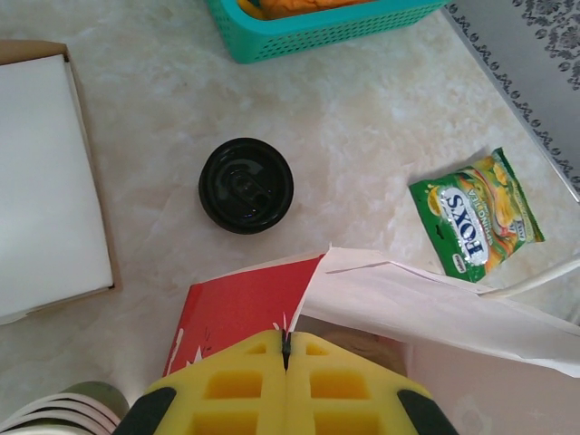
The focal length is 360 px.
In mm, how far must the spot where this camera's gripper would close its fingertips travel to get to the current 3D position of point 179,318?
258

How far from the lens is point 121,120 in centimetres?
34.9

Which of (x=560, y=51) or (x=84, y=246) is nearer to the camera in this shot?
(x=84, y=246)

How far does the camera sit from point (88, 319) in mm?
306

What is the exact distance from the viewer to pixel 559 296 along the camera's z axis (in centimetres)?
48.7

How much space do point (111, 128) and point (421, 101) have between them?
385 millimetres

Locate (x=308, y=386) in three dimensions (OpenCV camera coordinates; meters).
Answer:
(0.005, 0.031, 0.066)

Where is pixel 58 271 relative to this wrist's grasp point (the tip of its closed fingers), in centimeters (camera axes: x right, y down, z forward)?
(-16.9, 0.4, 16.9)

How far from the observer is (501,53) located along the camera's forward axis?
1.888ft

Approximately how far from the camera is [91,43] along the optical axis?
354mm

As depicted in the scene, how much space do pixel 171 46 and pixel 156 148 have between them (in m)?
0.118

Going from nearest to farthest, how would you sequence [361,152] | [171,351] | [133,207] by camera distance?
[171,351], [133,207], [361,152]

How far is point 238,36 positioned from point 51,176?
210 millimetres

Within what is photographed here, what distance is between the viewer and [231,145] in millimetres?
332

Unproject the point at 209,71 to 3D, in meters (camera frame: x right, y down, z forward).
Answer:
(-0.081, -0.164, 0.389)

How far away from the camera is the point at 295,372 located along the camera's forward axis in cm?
7.0

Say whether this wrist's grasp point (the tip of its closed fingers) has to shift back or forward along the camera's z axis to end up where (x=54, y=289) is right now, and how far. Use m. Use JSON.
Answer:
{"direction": "forward", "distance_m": 0.165}

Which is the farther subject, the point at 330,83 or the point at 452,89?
the point at 452,89

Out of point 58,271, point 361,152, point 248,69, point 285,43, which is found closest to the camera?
point 58,271

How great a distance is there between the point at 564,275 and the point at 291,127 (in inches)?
17.26

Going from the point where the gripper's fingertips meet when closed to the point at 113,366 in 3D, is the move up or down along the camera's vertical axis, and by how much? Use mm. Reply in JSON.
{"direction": "down", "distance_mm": 92}

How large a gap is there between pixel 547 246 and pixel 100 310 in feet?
1.868

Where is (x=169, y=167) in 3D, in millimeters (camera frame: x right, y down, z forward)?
(-114, -53, 355)

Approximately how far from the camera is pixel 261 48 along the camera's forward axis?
36.3 cm

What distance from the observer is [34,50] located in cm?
28.7

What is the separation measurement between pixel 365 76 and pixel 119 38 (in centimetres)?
29.0
